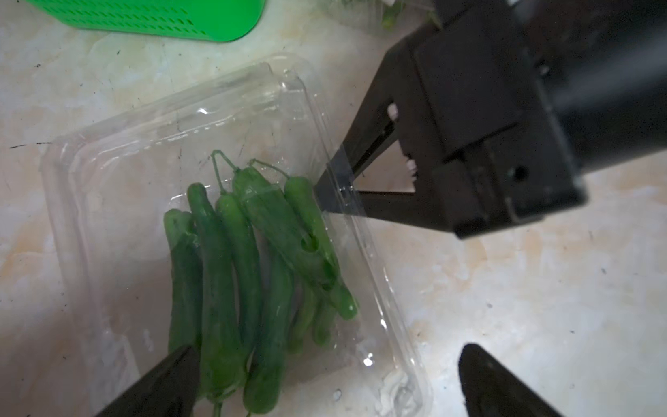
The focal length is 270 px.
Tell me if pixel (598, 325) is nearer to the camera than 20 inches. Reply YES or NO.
YES
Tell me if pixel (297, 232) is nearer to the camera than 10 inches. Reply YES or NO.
YES
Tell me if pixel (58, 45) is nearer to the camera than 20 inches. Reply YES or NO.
YES
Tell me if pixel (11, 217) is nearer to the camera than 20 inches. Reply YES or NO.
YES
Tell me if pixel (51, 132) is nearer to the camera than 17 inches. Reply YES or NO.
YES
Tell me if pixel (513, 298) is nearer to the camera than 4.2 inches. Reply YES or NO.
NO
